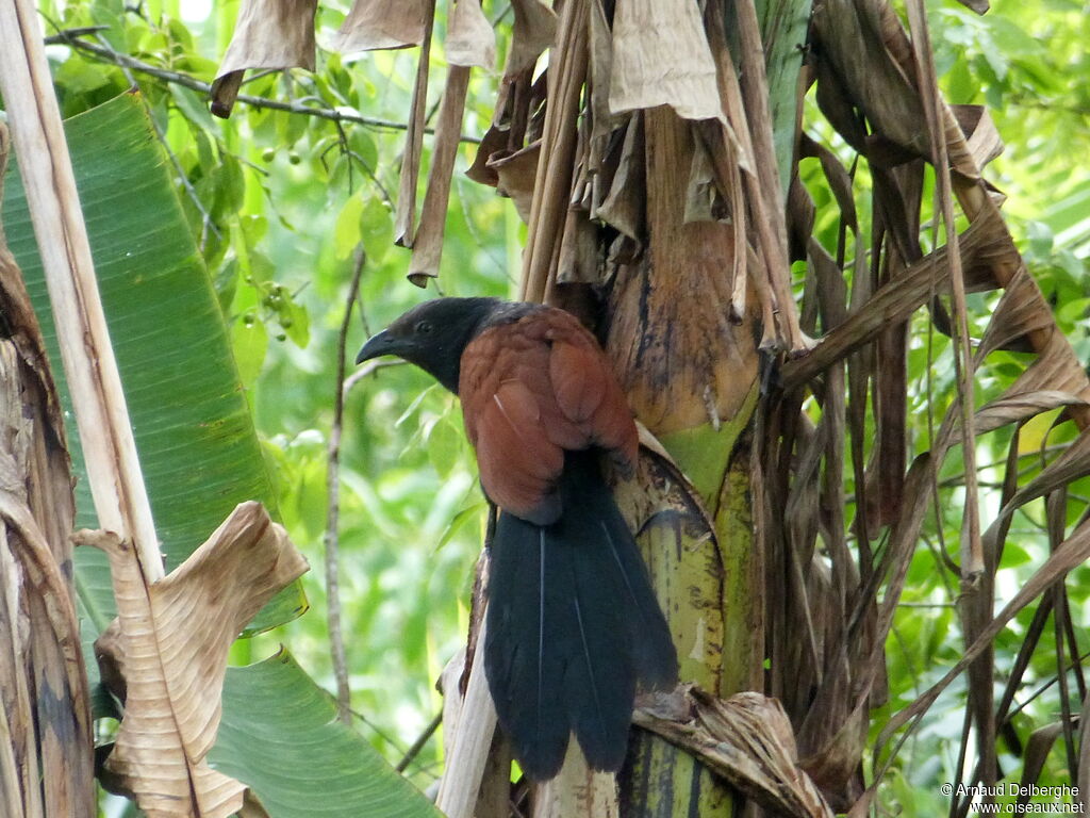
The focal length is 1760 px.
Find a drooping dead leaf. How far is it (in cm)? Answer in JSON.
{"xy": [440, 179], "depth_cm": 122.0}
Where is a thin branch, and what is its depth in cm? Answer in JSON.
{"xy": [334, 509], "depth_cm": 183.8}
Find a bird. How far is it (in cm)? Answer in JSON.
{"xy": [548, 524], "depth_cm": 126.2}
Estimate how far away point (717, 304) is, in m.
1.185
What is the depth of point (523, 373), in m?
1.362
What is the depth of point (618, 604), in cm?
117.8
